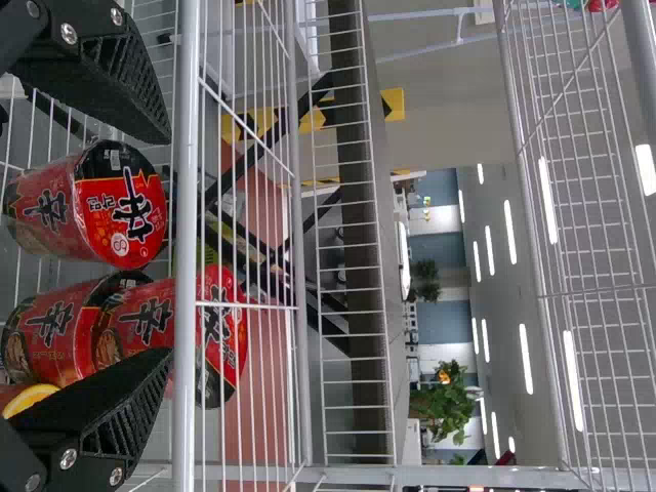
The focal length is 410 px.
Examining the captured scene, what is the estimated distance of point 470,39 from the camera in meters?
1.446

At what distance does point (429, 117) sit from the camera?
1.678 m

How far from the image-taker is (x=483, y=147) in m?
1.957

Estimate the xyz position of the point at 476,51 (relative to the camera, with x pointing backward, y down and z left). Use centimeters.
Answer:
(-153.5, -73.6, -54.8)

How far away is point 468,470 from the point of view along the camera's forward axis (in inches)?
16.72

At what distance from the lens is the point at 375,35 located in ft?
5.456

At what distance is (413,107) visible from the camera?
5.215ft

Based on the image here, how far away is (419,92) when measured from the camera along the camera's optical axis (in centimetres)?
156.7

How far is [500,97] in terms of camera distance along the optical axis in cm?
156.1

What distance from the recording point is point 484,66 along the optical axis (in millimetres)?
1518
